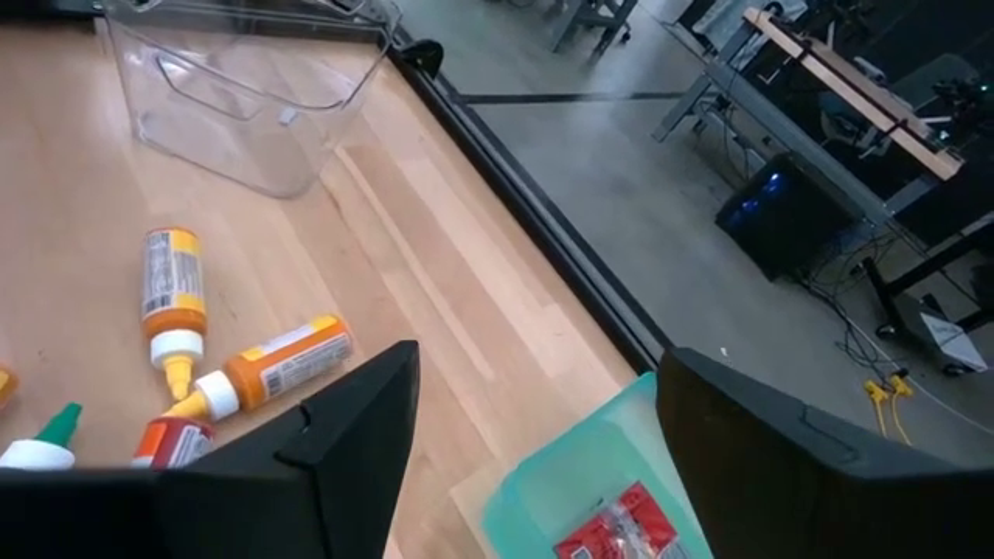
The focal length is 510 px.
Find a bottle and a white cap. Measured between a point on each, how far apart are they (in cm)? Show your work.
Bottle: pixel (271, 367), depth ≈ 31.3 cm
White cap: pixel (177, 342), depth ≈ 30.1 cm
Gap across the image ≈ 5.4 cm
Depth gap = 31.3 - 30.1 = 1.2 cm
Straight-line distance = √(gap across the image² + depth gap²) = √(5.4² + 1.2²) = 5.5 cm
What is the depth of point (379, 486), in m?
0.080
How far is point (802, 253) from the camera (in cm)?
250.6
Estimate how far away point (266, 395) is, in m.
0.312
